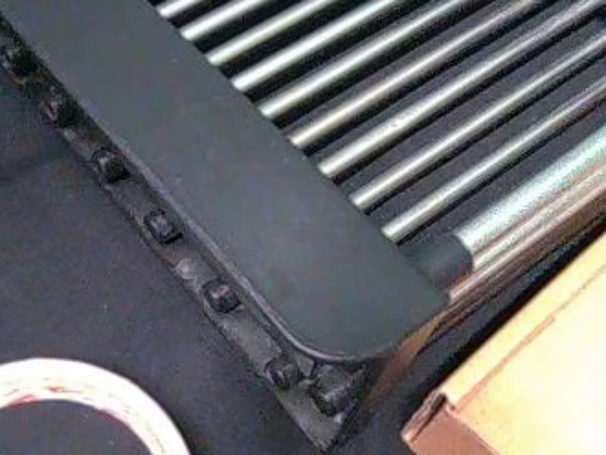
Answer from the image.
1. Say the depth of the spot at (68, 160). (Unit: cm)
Somewhere near 26.1 centimeters.
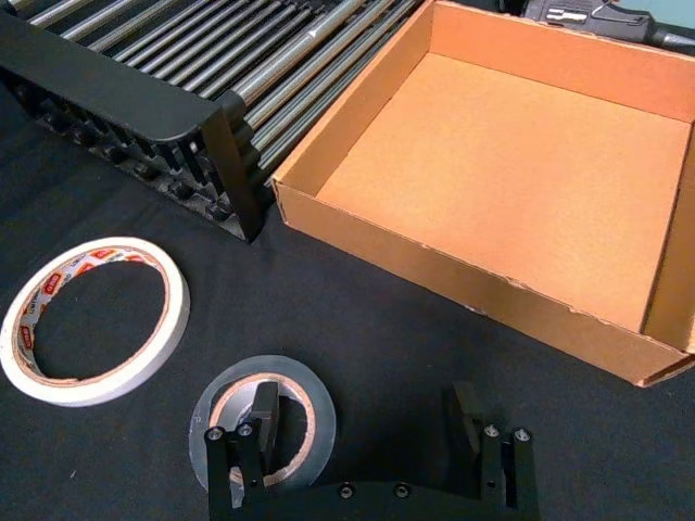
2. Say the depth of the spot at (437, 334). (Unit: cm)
Somewhere near 20.9 centimeters.
